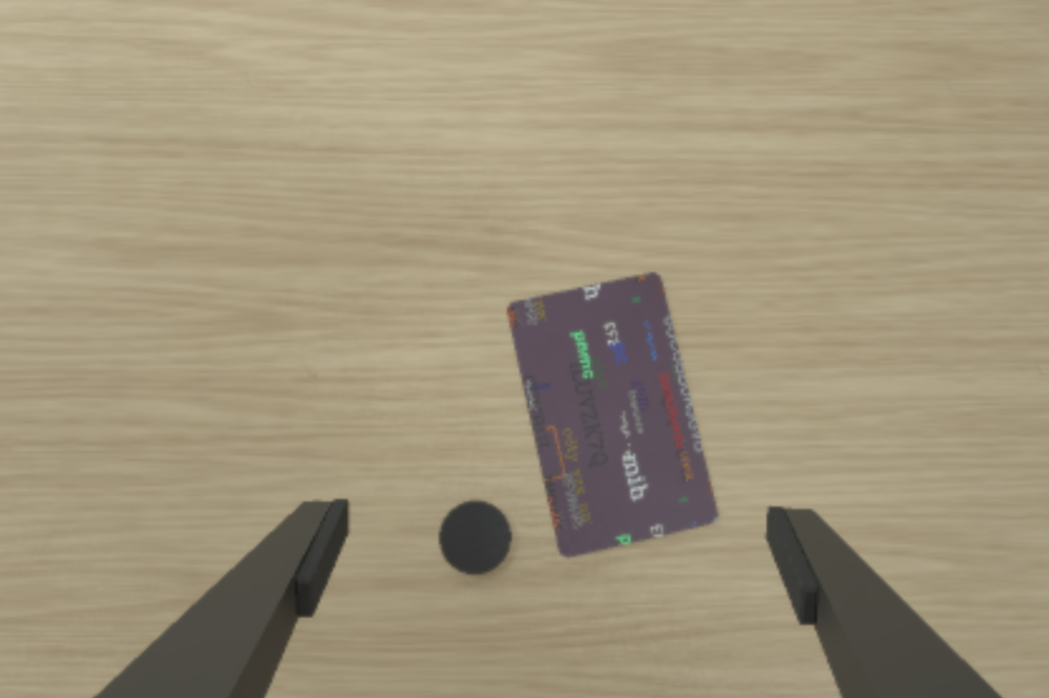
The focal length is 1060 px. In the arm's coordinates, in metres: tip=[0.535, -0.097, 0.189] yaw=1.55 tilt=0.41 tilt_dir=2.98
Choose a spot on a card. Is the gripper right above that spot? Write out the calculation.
Card: at (611, 414)
Spot straight below the gripper: (525, 487)
Offset right in the image ≈ 0.029 m
Offset up in the image ≈ 0.024 m
Image right, in the arm's axes = (cos(yaw), sin(yaw)) = (cos(1.55), sin(1.55)) = (0.021, 1.000)
Image up, in the arm's axes = (-sin(yaw), cos(yaw)) = (-1.000, 0.021)
Move = offset right · image right + offset up · image up = 0.029 · (0.021, 1.000) + 0.024 · (-1.000, 0.021) = (-0.023, 0.030) m
Target = tip + move = (0.535, -0.097) + (-0.023, 0.030) = (0.512, -0.067) m
Length of the move = √((-0.023)² + 0.030²) = 0.038 m
Lined up (within 0.02 m)? 0.038 ≥ 0.02, so no
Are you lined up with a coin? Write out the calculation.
Coin: at (475, 537)
Spot straight below the gripper: (525, 487)
Offset right in the image ≈ -0.016 m
Offset up in the image ≈ -0.016 m
Image right, in the arm's axes = (cos(yaw), sin(yaw)) = (cos(1.55), sin(1.55)) = (0.021, 1.000)
Image up, in the arm's axes = (-sin(yaw), cos(yaw)) = (-1.000, 0.021)
Move = offset right · image right + offset up · image up = -0.016 · (0.021, 1.000) + (-0.016) · (-1.000, 0.021) = (0.016, -0.016) m
Target = tip + move = (0.535, -0.097) + (0.016, -0.016) = (0.551, -0.113) m
Length of the move = √(0.016² + (-0.016)²) = 0.023 m
Lined up (within 0.02 m)? 0.023 ≥ 0.02, so no
